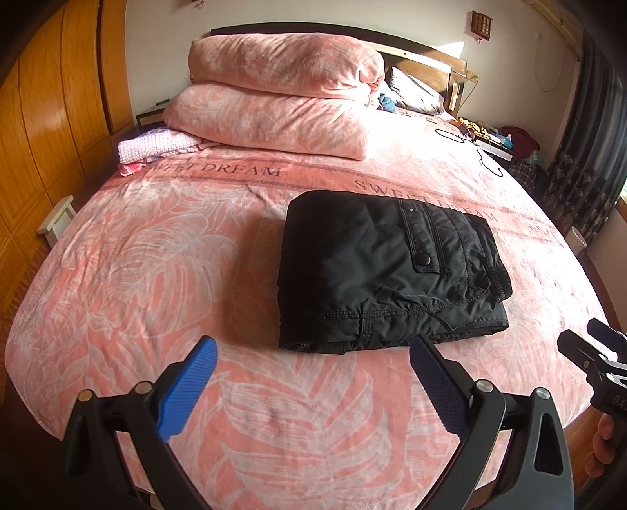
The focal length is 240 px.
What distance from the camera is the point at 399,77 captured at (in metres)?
1.195

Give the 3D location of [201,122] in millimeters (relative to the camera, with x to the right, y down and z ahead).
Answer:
(-318, -410, 541)

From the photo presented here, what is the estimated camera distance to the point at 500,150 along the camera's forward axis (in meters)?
1.309

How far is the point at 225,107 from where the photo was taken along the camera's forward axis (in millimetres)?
525

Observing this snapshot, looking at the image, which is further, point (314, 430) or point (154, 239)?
point (154, 239)

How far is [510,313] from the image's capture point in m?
0.321

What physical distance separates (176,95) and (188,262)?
0.603 metres

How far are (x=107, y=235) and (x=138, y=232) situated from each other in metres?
0.102

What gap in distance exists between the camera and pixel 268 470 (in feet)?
0.578

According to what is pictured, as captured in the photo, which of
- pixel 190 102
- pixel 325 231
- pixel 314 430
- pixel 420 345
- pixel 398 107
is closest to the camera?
pixel 420 345

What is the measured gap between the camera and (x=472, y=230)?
1.012ft

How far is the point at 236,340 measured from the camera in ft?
0.880

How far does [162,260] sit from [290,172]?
0.345 m

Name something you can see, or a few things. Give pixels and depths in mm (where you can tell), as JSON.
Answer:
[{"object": "headboard", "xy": [415, 51]}, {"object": "small pink knit", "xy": [157, 145], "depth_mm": 531}, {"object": "pants", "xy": [384, 275], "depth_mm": 267}, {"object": "bed", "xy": [118, 275], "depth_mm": 301}, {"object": "wardrobe", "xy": [47, 118]}]

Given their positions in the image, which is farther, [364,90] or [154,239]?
[364,90]

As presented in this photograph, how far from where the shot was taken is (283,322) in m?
0.238

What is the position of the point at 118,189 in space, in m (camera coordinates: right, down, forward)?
(-0.538, -0.213, 0.479)

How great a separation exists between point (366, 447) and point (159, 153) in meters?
0.827
